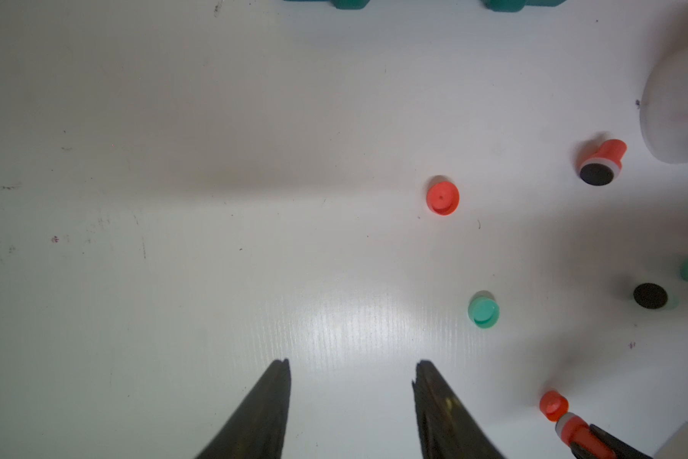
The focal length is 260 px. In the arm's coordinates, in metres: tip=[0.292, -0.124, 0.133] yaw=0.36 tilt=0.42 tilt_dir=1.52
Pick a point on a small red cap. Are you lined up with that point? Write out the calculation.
Small red cap: pixel (442, 196)
Going straight down, the gripper lands at: (327, 281)
Offset right in the picture ≈ 0.097 m
Offset up in the picture ≈ 0.065 m
Picture right, in the arm's axes = (cos(yaw), sin(yaw)) = (cos(0.36), sin(0.36)) = (0.936, 0.352)
Picture up, in the arm's axes = (-sin(yaw), cos(yaw)) = (-0.352, 0.936)
Move = offset right * picture right + offset up * picture up = 0.097 * (0.936, 0.352) + 0.065 * (-0.352, 0.936) = (0.068, 0.095) m
New position = tip + move = (0.292, -0.124) + (0.068, 0.095) = (0.360, -0.029) m
Length of the move = sqrt(0.068^2 + 0.095^2) = 0.117 m
Lined up (within 0.02 m)? 0.117 >= 0.02, so no
